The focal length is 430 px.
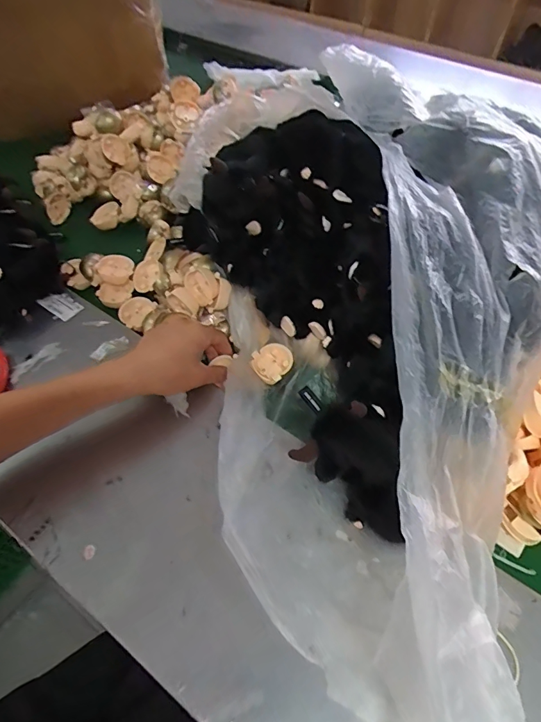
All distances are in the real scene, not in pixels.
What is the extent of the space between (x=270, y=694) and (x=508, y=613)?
0.693ft

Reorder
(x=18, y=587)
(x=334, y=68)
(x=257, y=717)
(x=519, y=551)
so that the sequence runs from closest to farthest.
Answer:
(x=257, y=717), (x=519, y=551), (x=334, y=68), (x=18, y=587)

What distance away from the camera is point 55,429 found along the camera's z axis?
0.404m

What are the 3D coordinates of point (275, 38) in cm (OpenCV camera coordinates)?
(1.6, -92.7, 123.9)

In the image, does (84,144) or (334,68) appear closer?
(334,68)

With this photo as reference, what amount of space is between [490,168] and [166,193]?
1.530 ft

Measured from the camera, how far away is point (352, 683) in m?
0.333

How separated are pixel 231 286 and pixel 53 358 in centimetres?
23.3

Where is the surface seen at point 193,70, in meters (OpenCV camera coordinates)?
(-0.183, -0.685, 1.017)

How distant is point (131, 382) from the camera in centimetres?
42.1

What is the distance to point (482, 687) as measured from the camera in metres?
0.247

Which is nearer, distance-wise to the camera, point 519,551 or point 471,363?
point 471,363

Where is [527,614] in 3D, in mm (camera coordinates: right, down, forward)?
(220, 217, 369)

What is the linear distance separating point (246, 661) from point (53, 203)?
2.150 ft

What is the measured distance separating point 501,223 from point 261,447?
322 mm

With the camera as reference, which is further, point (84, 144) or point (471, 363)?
point (84, 144)

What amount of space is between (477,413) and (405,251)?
0.527 ft

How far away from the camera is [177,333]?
0.442 meters

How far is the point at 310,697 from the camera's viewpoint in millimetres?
332

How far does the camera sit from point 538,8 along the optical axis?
1.807 meters

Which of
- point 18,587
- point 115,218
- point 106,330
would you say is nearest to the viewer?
point 106,330

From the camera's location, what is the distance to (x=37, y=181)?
2.277 ft

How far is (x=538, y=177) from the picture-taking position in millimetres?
435
